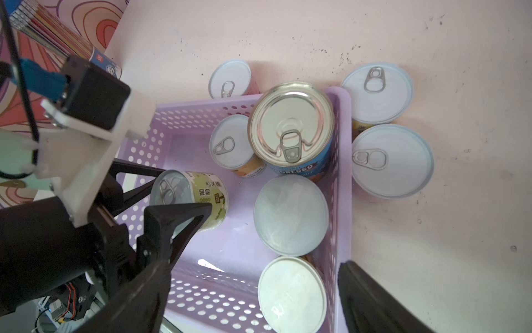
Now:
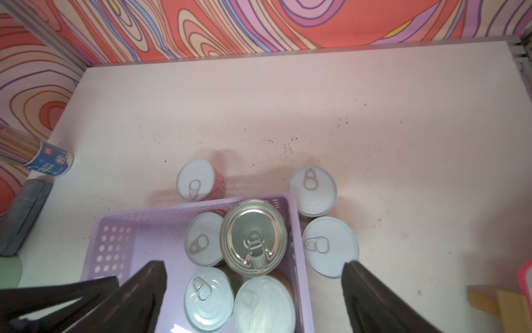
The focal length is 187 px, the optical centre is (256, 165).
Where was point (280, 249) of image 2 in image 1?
[321, 138]
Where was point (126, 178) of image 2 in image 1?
[164, 90]
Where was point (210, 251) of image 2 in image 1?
[237, 153]
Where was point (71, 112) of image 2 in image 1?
[122, 29]
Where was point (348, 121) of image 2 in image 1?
[444, 22]
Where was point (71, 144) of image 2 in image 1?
[120, 59]
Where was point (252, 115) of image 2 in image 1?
[304, 21]
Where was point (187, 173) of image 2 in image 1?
[222, 74]
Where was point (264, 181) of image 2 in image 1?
hidden
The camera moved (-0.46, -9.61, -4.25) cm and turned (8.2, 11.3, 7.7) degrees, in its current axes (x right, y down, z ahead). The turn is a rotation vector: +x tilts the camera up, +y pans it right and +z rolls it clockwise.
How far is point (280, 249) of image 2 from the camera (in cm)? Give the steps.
Same point in image 1: (321, 138)
Lens distortion: small, but non-square pixels can throw off triangulation
Depth ≈ 22.4 cm
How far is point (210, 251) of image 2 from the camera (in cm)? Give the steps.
Same point in image 1: (237, 153)
Lens distortion: small, but non-square pixels can throw off triangulation
Depth ≈ 28.7 cm
